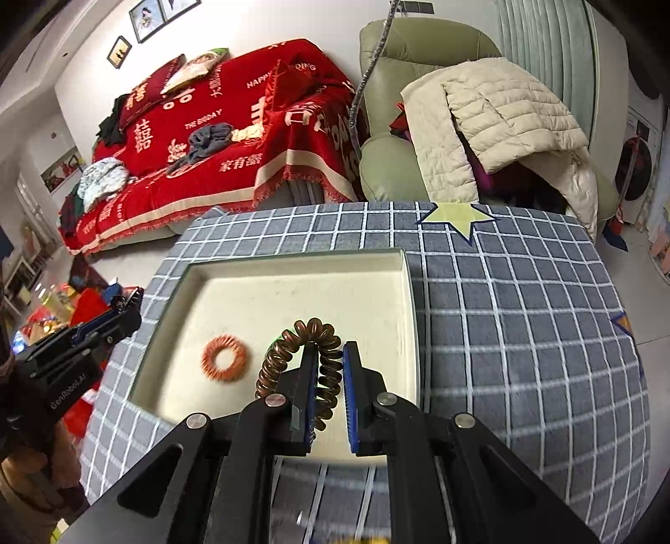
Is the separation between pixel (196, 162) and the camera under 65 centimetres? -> No.
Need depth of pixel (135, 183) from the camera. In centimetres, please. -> 140.7 centimetres.
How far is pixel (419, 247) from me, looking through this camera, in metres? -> 0.311 metres.
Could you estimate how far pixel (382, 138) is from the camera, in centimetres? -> 70.1 centimetres.
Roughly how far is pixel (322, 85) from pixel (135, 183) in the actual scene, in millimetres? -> 1481 millimetres.
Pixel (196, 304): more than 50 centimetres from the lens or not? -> No.
